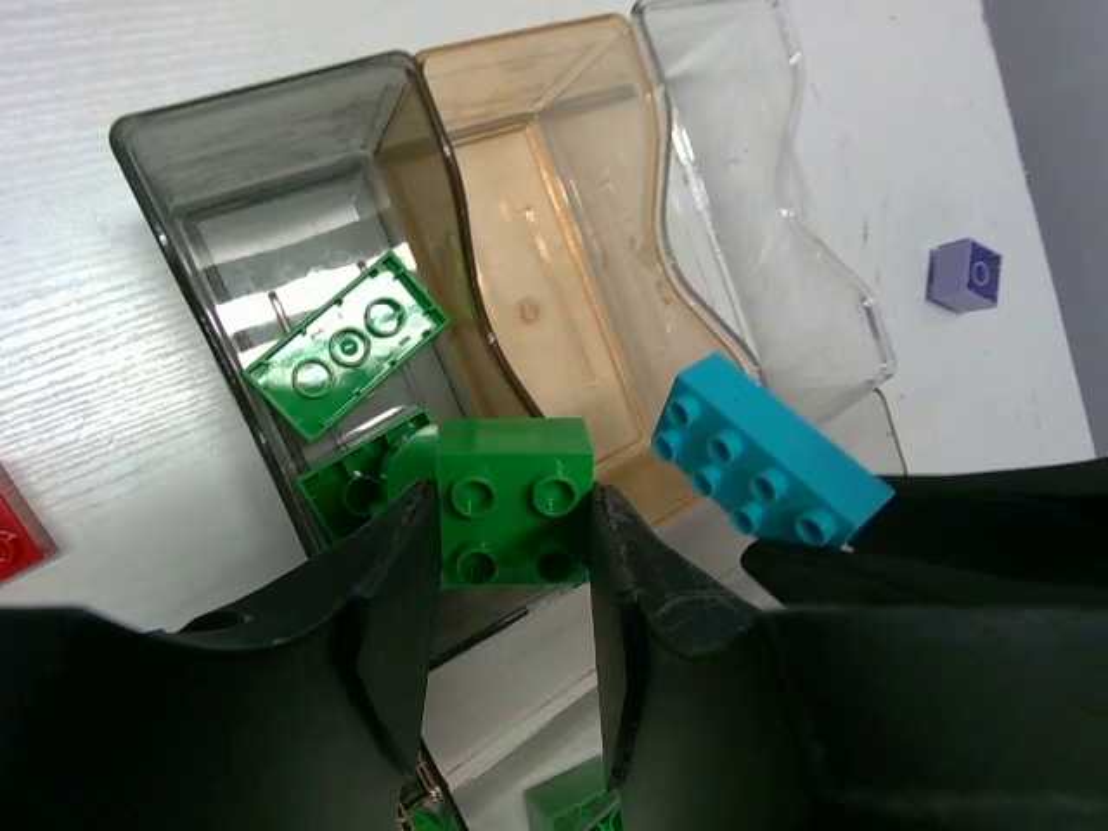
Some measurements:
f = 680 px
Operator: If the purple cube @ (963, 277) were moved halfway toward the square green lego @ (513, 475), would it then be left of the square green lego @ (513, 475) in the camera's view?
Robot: no
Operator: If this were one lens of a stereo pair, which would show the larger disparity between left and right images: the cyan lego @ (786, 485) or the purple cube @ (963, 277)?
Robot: the cyan lego
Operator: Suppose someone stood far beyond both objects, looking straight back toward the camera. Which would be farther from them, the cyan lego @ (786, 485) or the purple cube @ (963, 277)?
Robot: the cyan lego
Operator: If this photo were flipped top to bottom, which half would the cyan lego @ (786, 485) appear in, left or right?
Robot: right
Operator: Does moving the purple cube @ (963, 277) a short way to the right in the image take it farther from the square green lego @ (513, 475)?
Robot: yes
